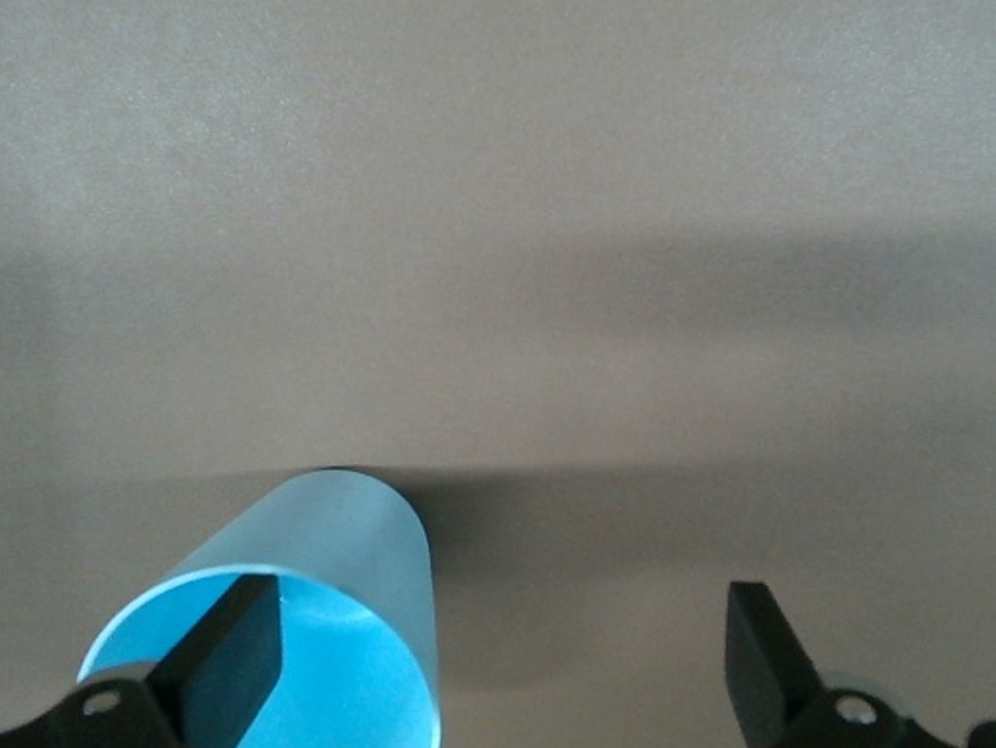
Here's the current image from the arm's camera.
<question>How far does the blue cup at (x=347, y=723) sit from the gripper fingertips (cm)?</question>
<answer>7 cm</answer>
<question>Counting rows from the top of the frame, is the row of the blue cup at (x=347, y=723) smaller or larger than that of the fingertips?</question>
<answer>larger</answer>
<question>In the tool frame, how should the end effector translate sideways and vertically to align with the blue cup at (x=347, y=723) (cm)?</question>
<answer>left 4 cm; down 5 cm</answer>
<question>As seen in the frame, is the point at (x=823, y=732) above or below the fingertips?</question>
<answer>below</answer>
